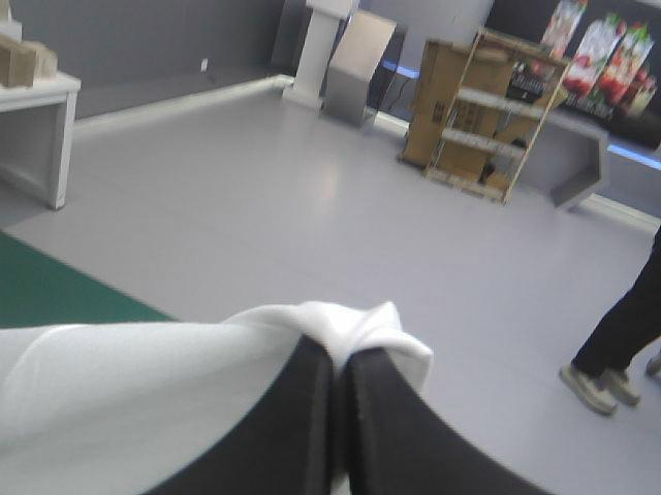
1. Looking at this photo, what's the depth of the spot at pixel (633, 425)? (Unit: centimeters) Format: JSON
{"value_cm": 233.3}
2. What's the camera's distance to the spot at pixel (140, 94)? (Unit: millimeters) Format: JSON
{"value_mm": 4339}
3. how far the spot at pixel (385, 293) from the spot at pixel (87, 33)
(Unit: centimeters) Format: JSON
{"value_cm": 274.6}
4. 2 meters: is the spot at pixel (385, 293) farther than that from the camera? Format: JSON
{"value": true}
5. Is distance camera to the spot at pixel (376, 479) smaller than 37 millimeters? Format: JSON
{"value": false}
